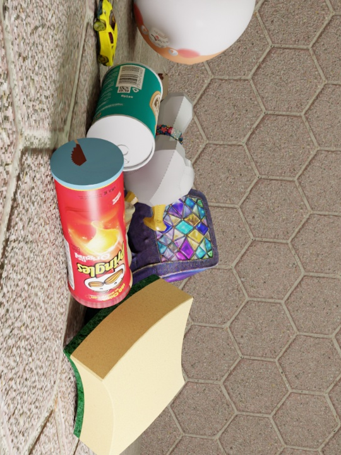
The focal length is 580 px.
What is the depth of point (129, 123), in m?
0.833
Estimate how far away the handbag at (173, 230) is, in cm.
124.1
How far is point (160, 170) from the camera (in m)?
1.014
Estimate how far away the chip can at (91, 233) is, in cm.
70.3
